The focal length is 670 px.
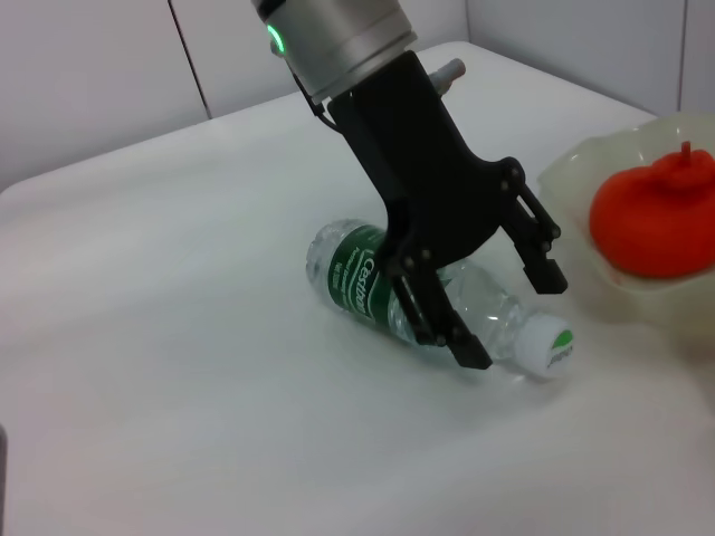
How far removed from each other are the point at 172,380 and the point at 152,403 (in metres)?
0.02

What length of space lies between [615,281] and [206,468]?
0.27 m

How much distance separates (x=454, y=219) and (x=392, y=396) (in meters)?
0.13

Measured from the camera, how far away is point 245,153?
72.6cm

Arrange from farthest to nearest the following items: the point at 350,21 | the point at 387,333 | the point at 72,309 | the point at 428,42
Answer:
the point at 428,42, the point at 72,309, the point at 387,333, the point at 350,21

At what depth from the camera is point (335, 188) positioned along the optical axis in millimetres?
623

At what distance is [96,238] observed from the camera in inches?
24.64

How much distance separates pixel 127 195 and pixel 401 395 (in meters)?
0.42

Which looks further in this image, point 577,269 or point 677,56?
point 677,56

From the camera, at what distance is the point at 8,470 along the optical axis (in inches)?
15.83

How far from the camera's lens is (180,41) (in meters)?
0.80

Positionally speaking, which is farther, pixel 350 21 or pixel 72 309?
pixel 72 309

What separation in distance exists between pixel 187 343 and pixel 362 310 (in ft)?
0.44

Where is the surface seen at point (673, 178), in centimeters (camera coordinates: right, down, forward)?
(18.0, -5.3, 39.9)

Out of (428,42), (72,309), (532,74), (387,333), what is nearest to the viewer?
(387,333)

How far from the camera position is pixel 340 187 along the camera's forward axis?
624mm

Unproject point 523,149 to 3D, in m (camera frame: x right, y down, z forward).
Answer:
(0.144, -0.109, 0.616)

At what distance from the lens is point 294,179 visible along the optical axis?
65.5cm

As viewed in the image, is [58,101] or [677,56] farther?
[58,101]

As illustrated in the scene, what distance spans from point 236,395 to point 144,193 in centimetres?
34.4

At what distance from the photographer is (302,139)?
2.402 ft

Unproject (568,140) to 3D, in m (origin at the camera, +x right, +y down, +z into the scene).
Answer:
(0.183, -0.116, 0.612)

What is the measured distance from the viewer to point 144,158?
0.77 metres
